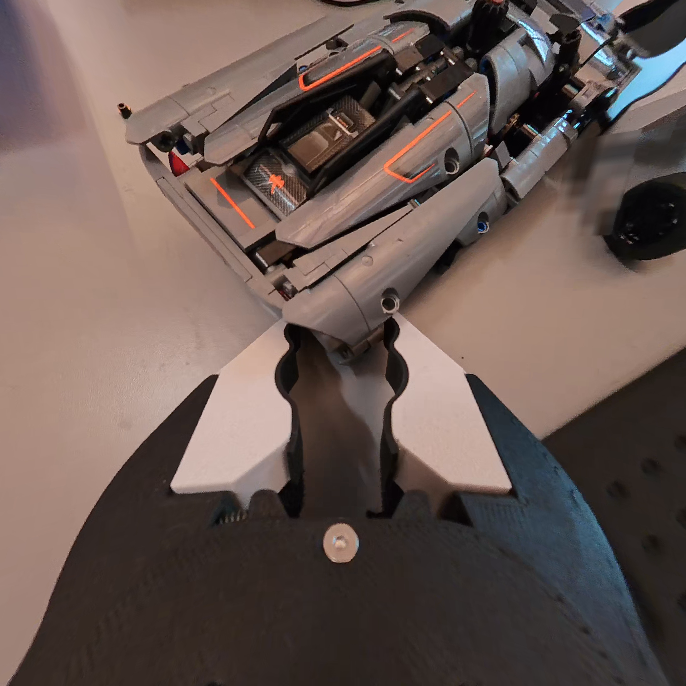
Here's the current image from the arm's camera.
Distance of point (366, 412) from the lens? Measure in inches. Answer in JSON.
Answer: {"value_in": 5.8}
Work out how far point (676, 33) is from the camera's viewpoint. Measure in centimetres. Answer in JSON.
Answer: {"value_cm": 19.3}
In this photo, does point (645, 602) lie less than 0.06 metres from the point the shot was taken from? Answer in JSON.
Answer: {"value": false}
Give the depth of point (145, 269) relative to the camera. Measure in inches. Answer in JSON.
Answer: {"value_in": 6.1}
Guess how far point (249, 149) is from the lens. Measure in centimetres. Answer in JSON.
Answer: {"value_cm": 10.4}
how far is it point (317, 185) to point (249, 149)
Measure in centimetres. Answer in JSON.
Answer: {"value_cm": 2.9}
